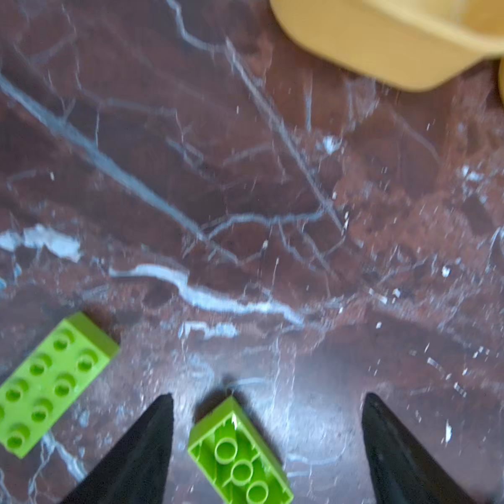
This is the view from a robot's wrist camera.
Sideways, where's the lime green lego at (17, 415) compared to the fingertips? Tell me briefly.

Just about 129 mm left.

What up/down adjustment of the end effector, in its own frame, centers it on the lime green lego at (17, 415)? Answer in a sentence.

I'd say 50 mm down.

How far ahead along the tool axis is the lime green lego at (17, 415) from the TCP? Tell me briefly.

Close to 36 mm.

